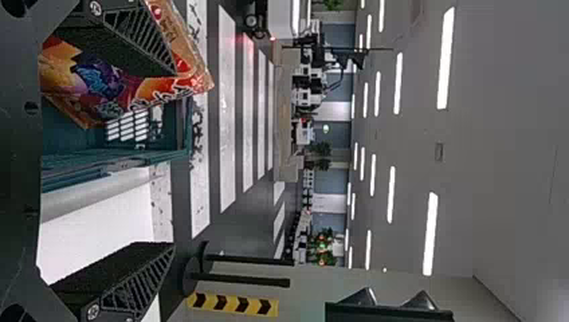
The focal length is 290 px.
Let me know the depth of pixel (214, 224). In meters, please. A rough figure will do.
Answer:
3.1 m from the camera.
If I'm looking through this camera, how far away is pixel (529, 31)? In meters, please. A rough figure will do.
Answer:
Approximately 2.3 m.
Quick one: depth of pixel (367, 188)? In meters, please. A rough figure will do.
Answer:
Approximately 9.4 m.
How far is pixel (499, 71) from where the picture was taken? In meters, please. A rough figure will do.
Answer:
Roughly 2.6 m.
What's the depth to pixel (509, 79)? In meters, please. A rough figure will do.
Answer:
Close to 2.5 m.
